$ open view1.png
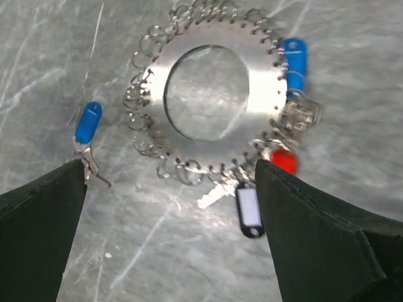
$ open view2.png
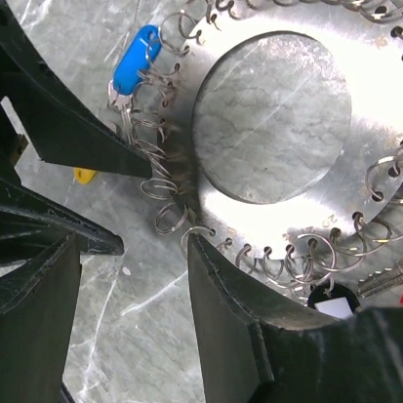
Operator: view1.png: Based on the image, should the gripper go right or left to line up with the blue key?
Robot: left
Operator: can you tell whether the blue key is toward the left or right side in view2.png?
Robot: left
